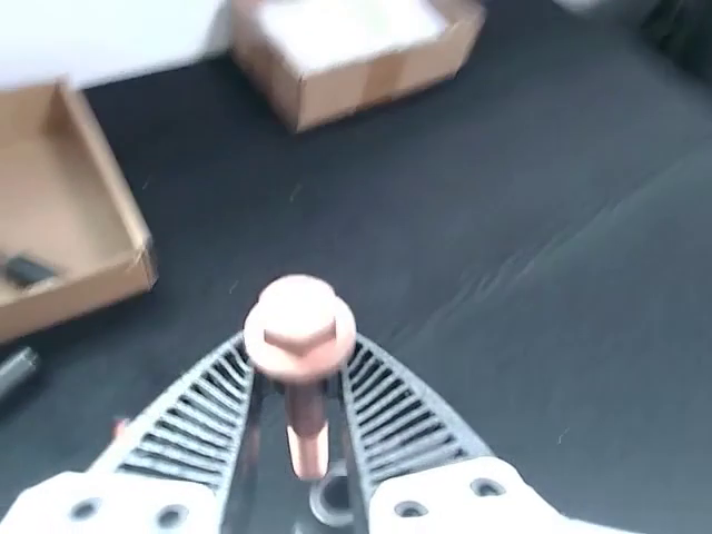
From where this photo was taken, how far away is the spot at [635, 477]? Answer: 33.2cm
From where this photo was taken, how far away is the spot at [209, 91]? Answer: 49.9cm
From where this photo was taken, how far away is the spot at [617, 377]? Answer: 37.4cm
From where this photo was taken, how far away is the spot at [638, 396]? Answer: 36.6cm
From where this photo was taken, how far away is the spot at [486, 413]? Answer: 34.3cm
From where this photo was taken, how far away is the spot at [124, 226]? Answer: 36.9cm
